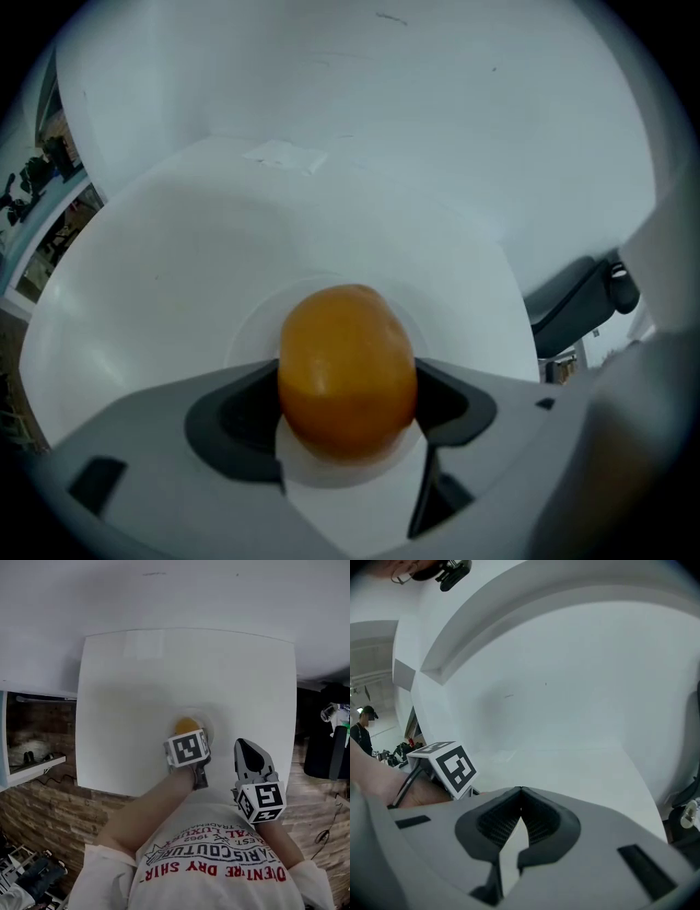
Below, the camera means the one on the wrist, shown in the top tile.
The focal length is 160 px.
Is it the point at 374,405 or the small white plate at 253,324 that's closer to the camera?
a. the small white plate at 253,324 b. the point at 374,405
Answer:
b. the point at 374,405
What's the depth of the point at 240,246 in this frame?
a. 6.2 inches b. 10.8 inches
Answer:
a. 6.2 inches
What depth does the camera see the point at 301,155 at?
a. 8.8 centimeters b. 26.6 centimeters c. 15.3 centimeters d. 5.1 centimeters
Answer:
b. 26.6 centimeters
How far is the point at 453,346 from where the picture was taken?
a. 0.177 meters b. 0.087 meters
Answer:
a. 0.177 meters
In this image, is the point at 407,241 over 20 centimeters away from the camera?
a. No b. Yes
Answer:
b. Yes
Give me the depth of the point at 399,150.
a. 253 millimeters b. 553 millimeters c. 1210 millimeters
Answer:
a. 253 millimeters
